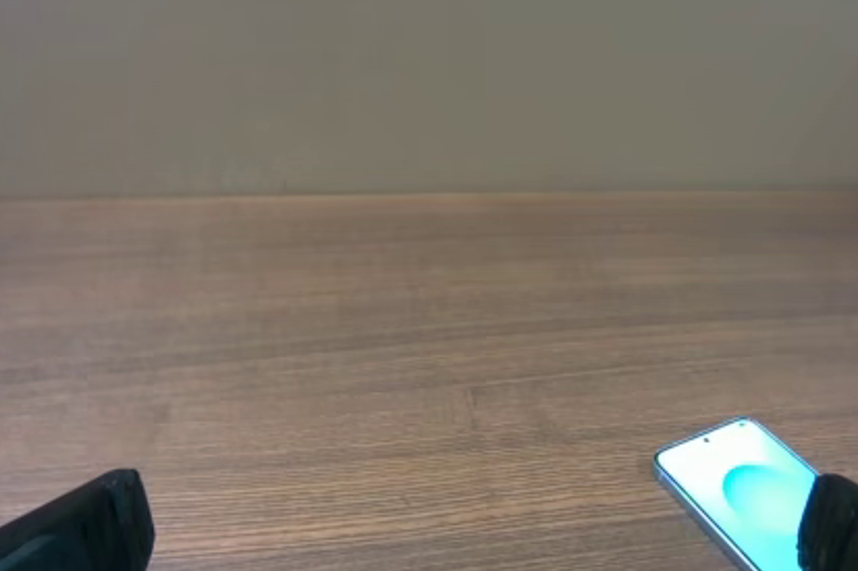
What's the straight-line gap from fingertip to the phone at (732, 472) (metres)?
0.269 m.
